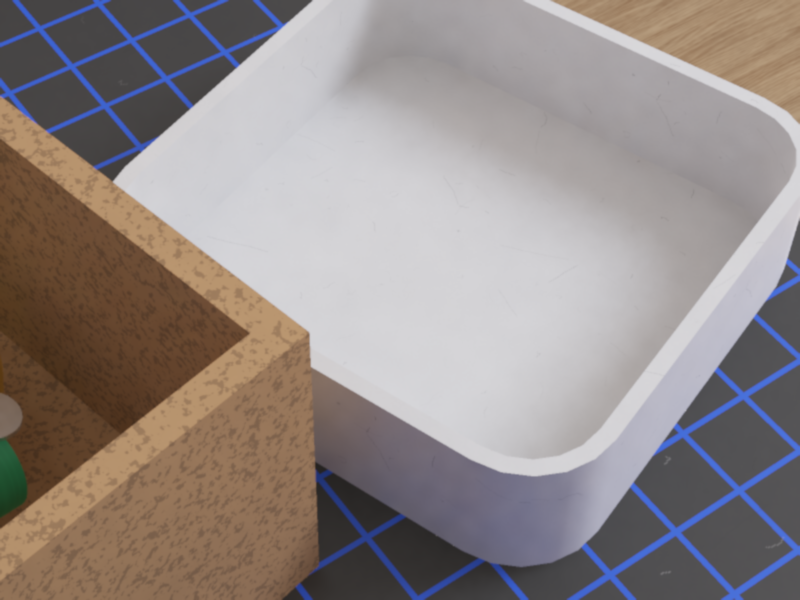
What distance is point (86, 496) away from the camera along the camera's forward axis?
0.41 metres

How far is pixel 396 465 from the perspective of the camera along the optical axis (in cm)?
52.5

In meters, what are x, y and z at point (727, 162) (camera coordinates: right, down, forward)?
(0.122, -0.051, 0.619)

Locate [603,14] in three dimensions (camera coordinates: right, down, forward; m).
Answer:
(0.208, -0.292, 1.705)

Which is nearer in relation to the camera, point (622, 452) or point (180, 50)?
point (622, 452)

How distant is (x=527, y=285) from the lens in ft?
1.98

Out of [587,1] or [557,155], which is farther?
[587,1]

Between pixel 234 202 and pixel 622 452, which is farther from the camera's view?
pixel 234 202

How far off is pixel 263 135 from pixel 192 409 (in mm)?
226

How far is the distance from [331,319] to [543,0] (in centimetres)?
14.8

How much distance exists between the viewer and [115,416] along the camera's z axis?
552 millimetres

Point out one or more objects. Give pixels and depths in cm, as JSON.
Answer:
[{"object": "bin", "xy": [487, 247], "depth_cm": 61.4}]

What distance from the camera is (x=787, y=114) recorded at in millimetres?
591

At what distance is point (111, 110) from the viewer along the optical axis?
0.66m

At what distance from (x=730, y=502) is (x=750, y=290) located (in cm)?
7.4

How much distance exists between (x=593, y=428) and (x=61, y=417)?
0.18 meters

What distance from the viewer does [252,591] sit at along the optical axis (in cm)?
50.3

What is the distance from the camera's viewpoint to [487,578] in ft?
1.74
